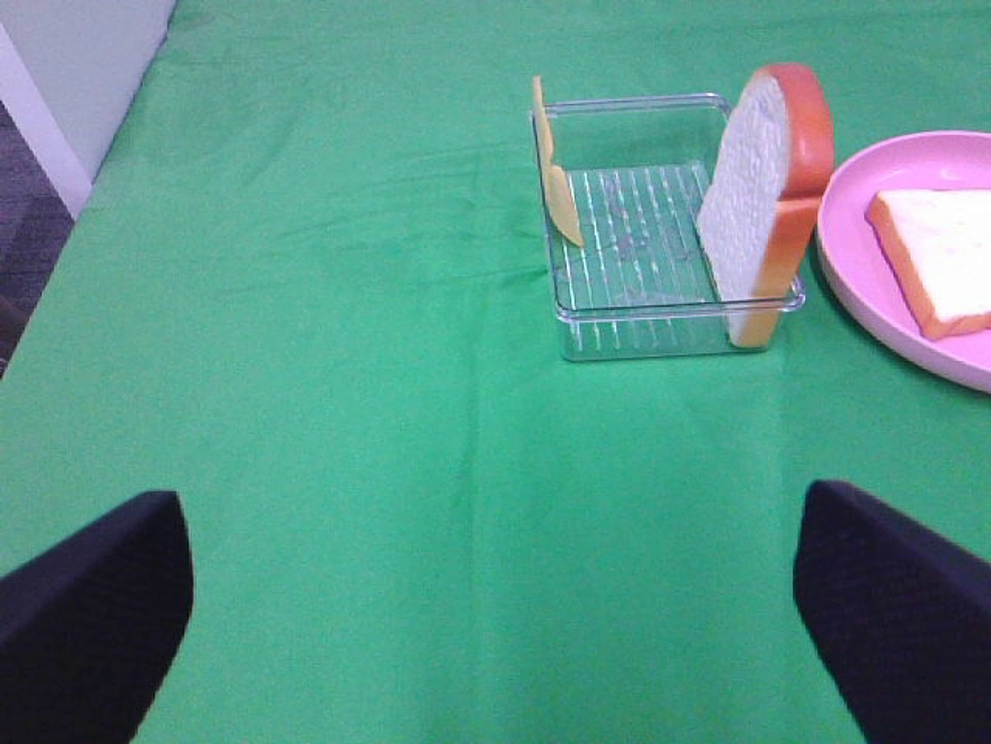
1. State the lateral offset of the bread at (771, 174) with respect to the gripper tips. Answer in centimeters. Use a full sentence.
Measured left/right from the fingertips, the bread at (771, 174) sits 14.0 centimeters to the right.
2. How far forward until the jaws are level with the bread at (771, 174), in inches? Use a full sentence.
Looking down the gripper's axis, the fingertips are behind the bread at (771, 174) by 10.8 inches.
